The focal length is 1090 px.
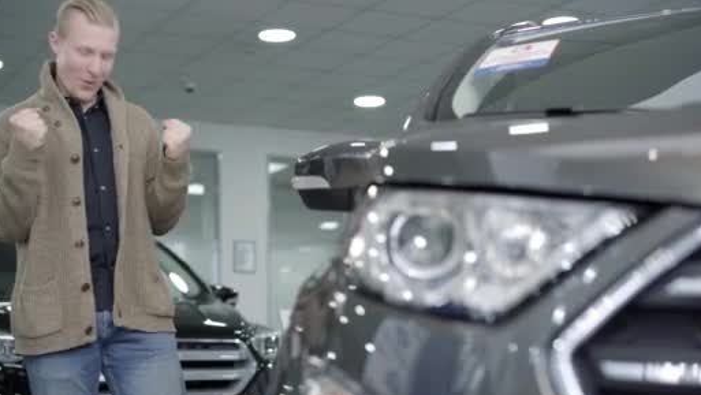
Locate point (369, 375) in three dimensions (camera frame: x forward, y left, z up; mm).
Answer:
(851, -15, -139)

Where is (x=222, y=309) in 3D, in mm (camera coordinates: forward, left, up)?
(4706, 555, -484)

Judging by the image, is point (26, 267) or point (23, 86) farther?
point (23, 86)

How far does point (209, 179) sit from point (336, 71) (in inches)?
137

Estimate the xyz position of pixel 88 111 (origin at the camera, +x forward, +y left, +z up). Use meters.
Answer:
(2.43, 0.58, 0.19)

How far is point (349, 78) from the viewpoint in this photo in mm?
10773

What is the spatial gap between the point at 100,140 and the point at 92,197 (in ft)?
0.44

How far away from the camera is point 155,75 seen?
10.5 m

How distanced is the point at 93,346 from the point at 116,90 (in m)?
0.58

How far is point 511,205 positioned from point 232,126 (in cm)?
1263

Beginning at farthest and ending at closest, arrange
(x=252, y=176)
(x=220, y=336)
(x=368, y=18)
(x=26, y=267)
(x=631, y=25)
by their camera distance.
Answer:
(x=252, y=176) > (x=368, y=18) > (x=220, y=336) > (x=26, y=267) > (x=631, y=25)

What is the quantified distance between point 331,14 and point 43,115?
6356 mm

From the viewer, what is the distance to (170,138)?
91.9 inches

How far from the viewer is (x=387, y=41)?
939 centimetres

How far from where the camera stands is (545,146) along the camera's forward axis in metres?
0.86

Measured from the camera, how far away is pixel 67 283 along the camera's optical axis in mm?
2291

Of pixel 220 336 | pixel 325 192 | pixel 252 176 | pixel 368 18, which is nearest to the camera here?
pixel 325 192

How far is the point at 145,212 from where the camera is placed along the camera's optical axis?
244 centimetres

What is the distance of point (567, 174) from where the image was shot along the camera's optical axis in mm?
836

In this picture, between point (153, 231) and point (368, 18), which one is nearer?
point (153, 231)

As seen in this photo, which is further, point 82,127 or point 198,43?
point 198,43

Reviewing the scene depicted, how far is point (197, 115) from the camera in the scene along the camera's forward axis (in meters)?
12.6

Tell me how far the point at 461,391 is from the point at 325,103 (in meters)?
11.3
